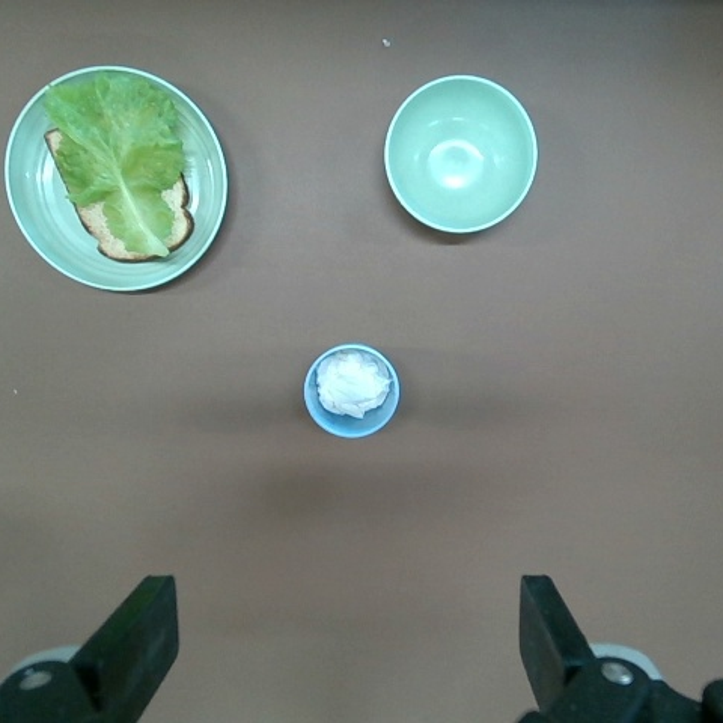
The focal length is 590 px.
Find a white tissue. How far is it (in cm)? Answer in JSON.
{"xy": [354, 380], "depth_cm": 52.2}
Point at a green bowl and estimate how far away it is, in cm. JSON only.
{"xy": [461, 139], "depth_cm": 55.0}
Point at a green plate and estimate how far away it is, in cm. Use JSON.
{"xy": [42, 210], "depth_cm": 54.2}
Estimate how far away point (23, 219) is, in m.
0.534
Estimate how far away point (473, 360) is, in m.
0.592
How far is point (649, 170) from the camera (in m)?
0.572
